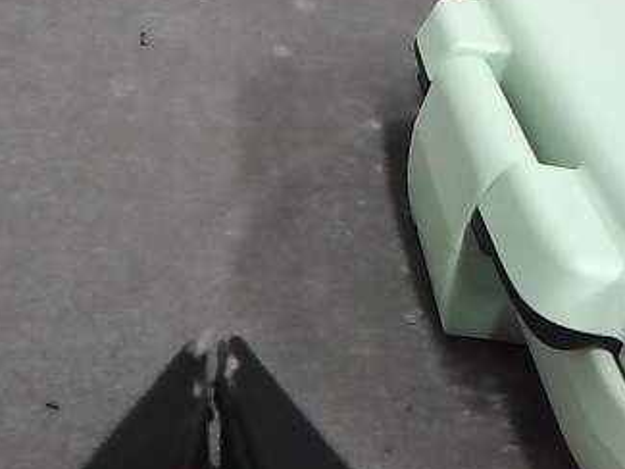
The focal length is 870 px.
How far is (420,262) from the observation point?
34.6 centimetres

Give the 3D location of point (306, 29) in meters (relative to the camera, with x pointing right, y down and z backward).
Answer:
(-0.003, -0.118, -0.498)

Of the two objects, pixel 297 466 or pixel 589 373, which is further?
pixel 589 373

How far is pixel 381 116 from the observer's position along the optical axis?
17.03 inches

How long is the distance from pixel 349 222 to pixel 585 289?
0.139 meters

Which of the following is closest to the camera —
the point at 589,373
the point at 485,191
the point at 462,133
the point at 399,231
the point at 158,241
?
the point at 589,373

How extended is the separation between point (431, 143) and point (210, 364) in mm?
225

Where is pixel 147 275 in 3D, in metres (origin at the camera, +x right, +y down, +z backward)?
(-0.058, 0.015, -0.306)

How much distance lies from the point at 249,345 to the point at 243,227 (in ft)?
0.203

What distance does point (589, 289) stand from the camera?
0.230m

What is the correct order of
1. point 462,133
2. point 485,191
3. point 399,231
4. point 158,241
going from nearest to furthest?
point 485,191
point 462,133
point 158,241
point 399,231

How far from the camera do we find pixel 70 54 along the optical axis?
419mm

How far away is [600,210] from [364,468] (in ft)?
0.323

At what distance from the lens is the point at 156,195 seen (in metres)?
0.344

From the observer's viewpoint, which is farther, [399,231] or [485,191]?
[399,231]

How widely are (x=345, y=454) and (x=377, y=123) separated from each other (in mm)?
201

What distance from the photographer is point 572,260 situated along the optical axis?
23.0 cm

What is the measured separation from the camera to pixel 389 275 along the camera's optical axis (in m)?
0.336

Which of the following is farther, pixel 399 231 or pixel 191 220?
pixel 399 231

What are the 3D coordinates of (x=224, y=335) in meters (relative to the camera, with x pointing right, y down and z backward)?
(-0.029, 0.033, -0.291)

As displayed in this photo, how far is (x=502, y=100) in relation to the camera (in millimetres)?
300

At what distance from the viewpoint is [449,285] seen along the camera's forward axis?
299mm
